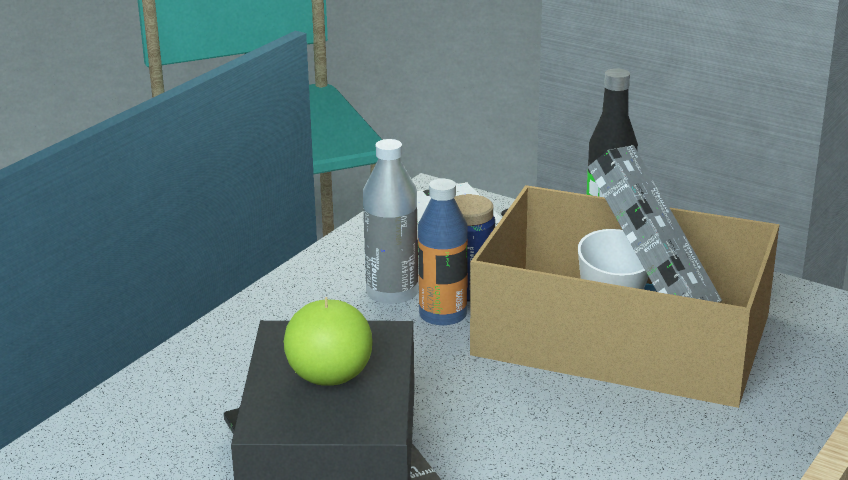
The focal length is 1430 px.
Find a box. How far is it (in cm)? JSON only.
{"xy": [651, 225], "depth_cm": 152.9}
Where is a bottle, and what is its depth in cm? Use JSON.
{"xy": [390, 228], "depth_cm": 165.1}
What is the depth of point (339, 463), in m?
1.275
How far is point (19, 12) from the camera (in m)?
5.191
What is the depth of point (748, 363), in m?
1.525
